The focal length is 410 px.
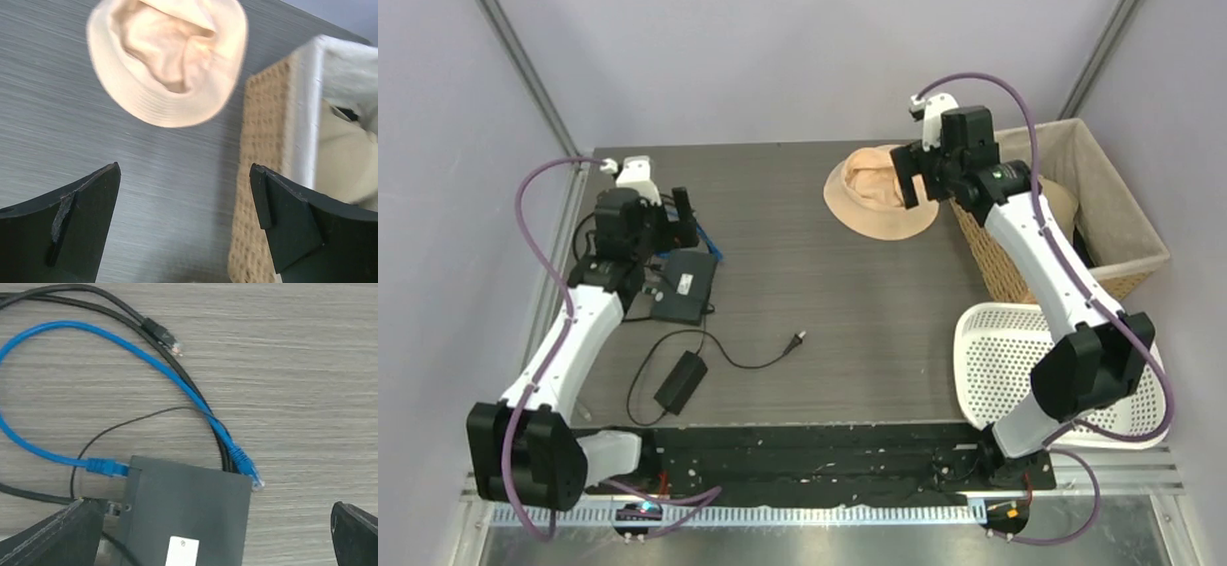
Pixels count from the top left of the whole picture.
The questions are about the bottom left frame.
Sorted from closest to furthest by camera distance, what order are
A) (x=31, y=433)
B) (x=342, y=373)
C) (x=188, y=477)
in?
(x=188, y=477) < (x=31, y=433) < (x=342, y=373)

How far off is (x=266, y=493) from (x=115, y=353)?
0.189 meters

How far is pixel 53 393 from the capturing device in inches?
14.59

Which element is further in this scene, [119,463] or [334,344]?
[334,344]

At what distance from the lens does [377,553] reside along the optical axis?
102mm

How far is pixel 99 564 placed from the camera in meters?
0.321

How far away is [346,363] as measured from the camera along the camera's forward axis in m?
0.400

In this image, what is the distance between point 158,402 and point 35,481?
0.123m

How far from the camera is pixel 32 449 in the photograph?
0.337 metres

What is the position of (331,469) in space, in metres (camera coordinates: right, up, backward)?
(0.131, -0.042, -0.362)

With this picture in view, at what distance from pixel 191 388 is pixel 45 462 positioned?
14.2cm

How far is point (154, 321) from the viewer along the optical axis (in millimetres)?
400

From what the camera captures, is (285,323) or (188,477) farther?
(285,323)

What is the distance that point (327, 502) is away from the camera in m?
0.351

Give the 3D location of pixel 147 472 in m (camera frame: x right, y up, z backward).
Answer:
(-0.032, -0.038, -0.319)

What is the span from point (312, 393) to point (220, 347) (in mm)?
99

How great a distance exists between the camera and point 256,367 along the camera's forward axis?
1.285 feet
